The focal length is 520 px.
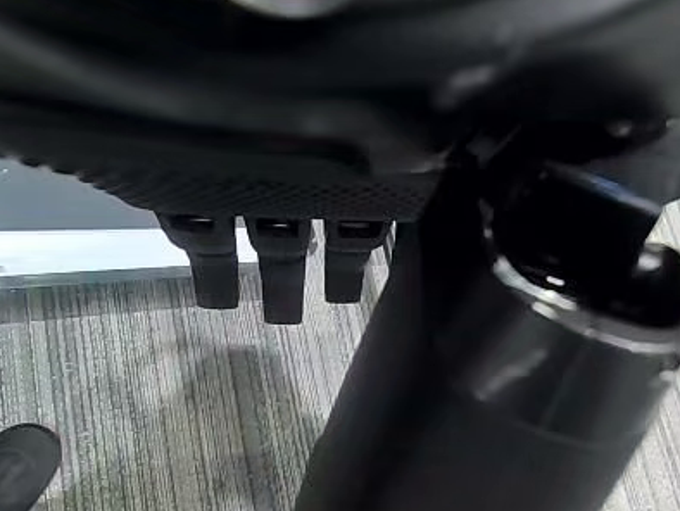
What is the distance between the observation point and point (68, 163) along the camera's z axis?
0.066m

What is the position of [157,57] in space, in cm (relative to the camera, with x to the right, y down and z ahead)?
(-1.7, -1.8, 5.1)

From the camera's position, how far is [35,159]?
0.211 feet

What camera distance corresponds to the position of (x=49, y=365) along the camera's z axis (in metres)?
0.557

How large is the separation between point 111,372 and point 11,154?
0.572 meters

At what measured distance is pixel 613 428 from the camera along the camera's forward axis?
2.21 inches

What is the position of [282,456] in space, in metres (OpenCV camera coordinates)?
(-0.069, 0.239, 0.603)

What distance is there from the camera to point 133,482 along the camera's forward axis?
0.540 meters

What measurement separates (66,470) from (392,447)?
57.9cm

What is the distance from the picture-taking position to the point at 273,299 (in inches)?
6.71

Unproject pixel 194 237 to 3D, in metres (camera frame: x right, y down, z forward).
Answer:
(-0.032, -0.003, 0.117)

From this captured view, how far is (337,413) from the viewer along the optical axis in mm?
75

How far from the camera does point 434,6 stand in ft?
0.159

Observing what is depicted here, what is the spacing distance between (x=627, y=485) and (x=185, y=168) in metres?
0.897

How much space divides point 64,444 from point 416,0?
1.993ft

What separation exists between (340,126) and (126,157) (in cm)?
2.6

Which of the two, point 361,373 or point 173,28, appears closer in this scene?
point 173,28

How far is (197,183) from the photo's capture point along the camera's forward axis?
0.073 m

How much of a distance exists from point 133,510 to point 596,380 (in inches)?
23.40

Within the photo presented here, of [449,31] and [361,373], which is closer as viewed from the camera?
[449,31]
